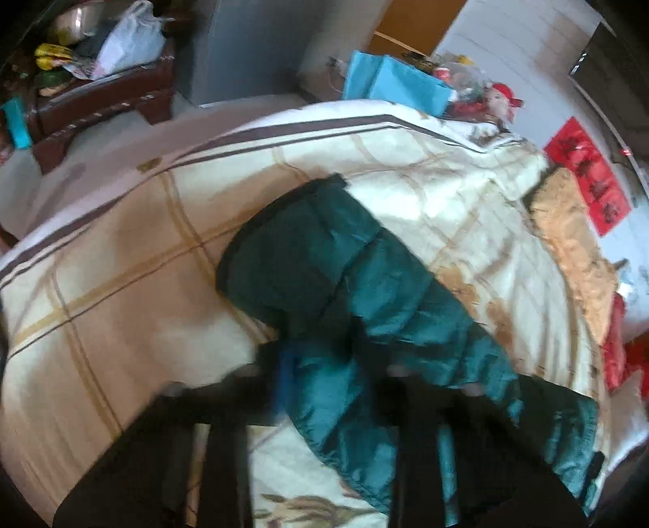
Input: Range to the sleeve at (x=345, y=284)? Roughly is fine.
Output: 13 cm
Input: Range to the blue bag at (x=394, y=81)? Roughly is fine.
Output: 53 cm
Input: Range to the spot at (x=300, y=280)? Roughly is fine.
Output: 13 cm
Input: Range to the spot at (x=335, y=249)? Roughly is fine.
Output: 14 cm
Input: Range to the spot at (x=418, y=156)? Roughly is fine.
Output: 26 cm
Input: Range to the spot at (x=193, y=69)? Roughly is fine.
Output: 72 cm
